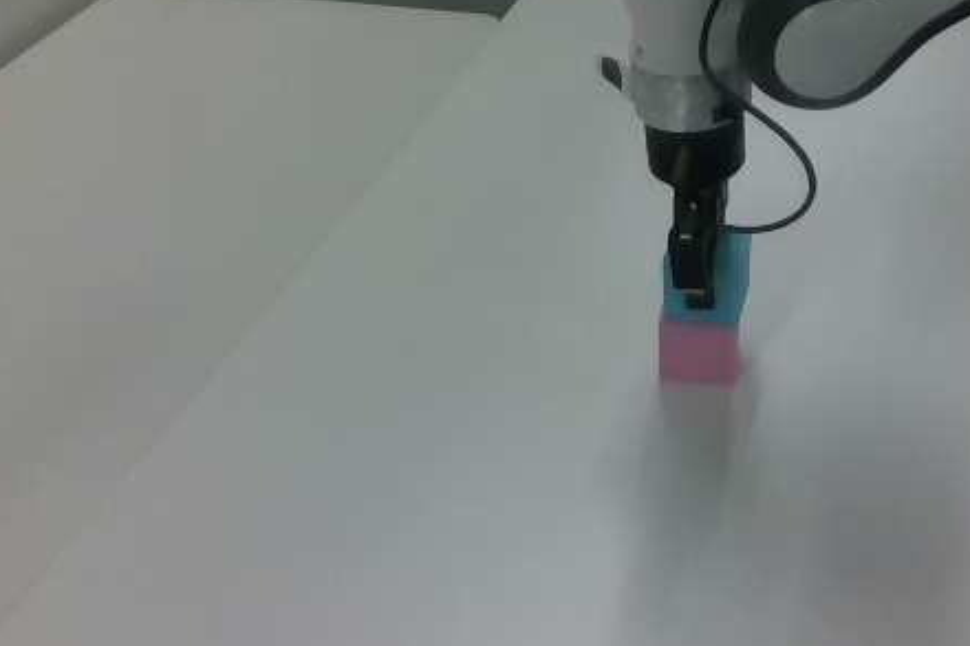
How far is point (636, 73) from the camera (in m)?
0.97
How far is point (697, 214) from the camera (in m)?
1.03
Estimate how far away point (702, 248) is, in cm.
101.0
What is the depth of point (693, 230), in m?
1.01
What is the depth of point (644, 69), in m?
0.96
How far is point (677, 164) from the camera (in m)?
1.00
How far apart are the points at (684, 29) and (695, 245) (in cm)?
16.8
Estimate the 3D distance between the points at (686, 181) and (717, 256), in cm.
13.8
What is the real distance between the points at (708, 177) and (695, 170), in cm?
1.2
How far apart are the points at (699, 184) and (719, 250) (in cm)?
12.9
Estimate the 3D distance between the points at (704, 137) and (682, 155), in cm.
2.2
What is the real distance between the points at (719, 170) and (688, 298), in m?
0.13
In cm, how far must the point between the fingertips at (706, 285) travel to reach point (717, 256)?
2.9
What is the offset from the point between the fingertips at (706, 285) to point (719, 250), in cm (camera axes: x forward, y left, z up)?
0.7, -1.2, 3.0
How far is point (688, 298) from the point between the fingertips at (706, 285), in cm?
3.7
